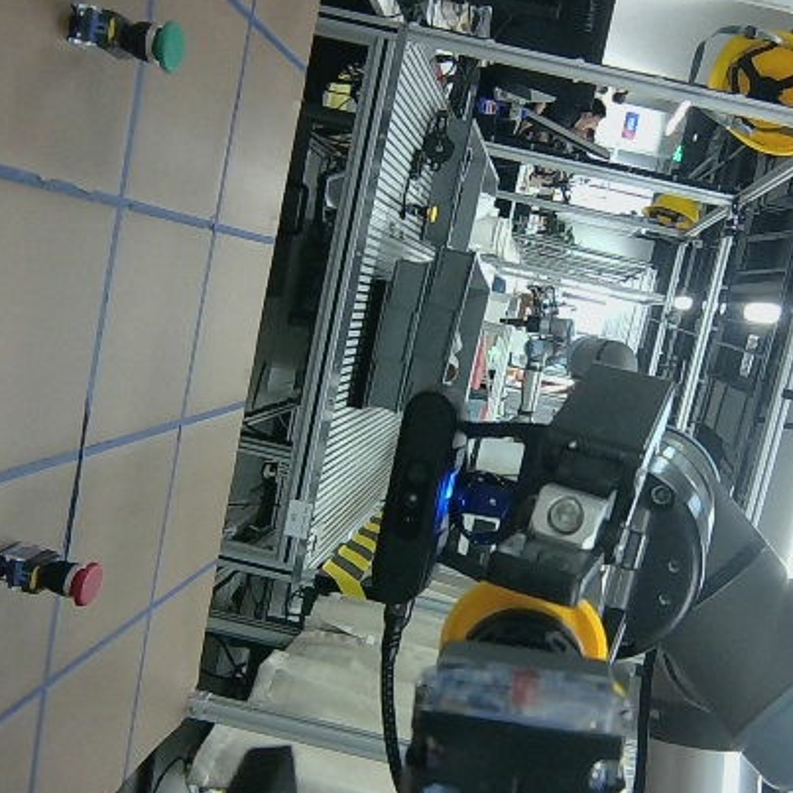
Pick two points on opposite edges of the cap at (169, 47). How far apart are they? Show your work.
Physical size: about 3.6 cm
Edge pixels: (169, 22), (169, 71)
Size in the image = 71 - 22 = 49 px
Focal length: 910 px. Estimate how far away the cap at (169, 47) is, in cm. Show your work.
Distance from the camera = focal length * physical size / size in the image = 910 * 3.6 / 49 = 66.9 cm
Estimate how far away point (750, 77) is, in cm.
212.2
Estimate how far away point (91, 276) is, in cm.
82.3
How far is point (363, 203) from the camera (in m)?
1.90
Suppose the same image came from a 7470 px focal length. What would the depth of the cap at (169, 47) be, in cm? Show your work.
Distance from the camera = focal length * physical size / size in the image = 7470 * 3.6 / 49 = 548.8 cm
